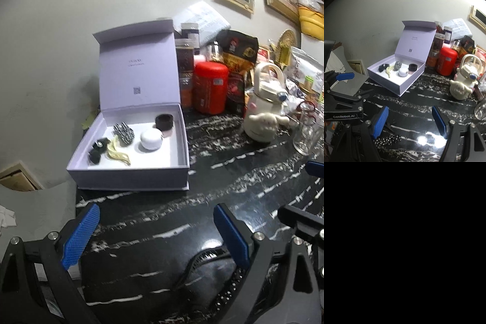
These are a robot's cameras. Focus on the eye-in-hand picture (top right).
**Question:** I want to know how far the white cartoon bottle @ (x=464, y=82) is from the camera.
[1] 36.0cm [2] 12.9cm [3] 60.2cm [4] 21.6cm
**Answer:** [4]

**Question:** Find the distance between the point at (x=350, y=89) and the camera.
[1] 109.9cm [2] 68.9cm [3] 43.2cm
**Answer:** [2]

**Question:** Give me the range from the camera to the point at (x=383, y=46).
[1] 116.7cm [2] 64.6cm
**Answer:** [2]

